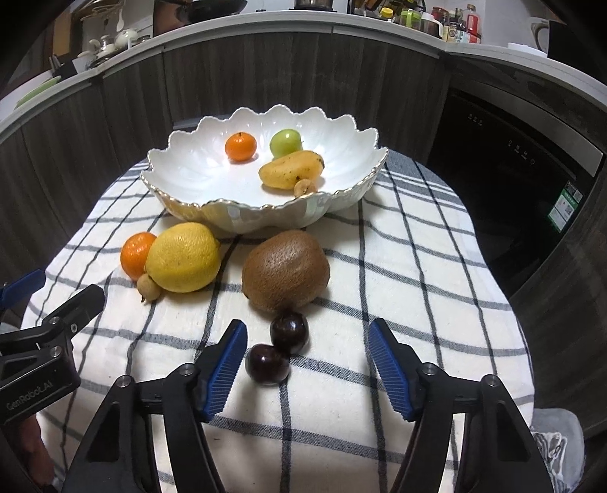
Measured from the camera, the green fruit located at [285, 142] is 27.9 cm away.
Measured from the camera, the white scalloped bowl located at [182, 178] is 25.9 cm away.
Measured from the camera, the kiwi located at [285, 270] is 14.7 cm away.
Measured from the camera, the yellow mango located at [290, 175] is 24.2 cm away.
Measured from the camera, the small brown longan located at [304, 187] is 23.4 cm away.
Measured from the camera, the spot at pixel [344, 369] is 14.6 cm away.
